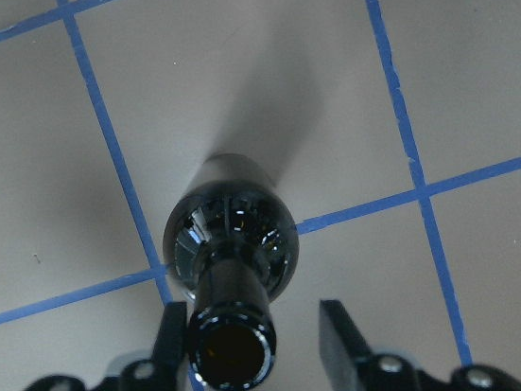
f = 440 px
The bottle near (230, 234): how far in front of the fingers, along the direction the hand points (mm)?
Approximately 53 mm
I'm trying to aim at the bottle near (230, 234) — tell me the sideways and up/down shift. (Unit: mm)
Left by 8 mm, up by 20 mm
